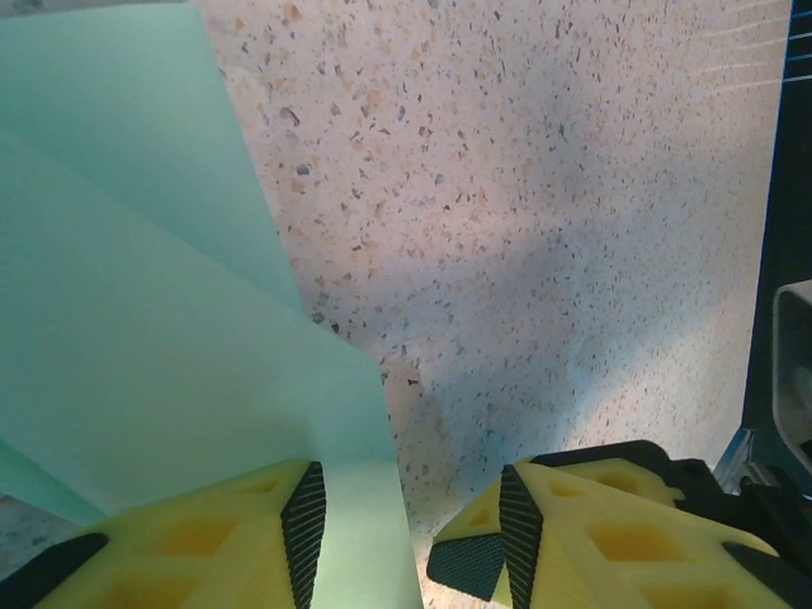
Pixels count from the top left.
Question: Should the hand be moved left or right to match up with the thin pale mint-green paper located at (114, 91)?
Answer: left

Question: Would moving the gripper 1 cm in its pointing direction leave it still before the thin pale mint-green paper located at (114, 91)?
Answer: Yes

